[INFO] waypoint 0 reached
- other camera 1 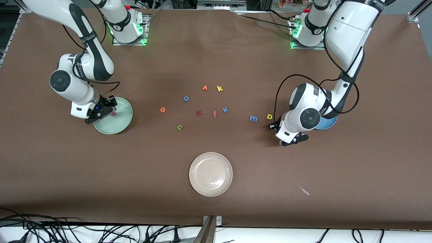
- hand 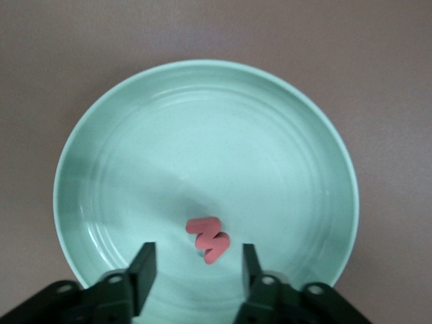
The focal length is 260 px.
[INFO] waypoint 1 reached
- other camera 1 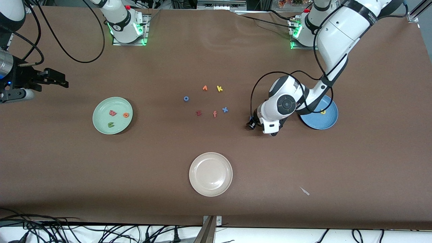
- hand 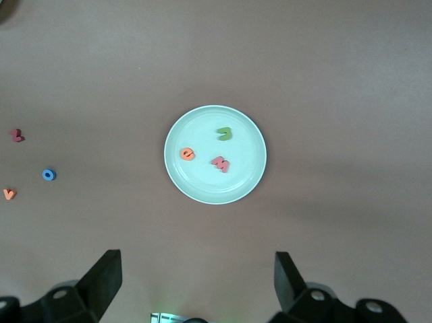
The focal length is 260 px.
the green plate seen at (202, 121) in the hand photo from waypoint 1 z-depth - 50.7 cm
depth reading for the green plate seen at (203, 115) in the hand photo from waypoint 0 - 17.5 cm
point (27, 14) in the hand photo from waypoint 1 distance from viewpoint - 48.8 cm
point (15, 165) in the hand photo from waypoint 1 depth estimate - 57.4 cm
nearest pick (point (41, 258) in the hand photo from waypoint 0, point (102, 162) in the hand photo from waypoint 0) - point (102, 162) in the hand photo from waypoint 0
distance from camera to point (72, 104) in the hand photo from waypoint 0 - 18.2 cm
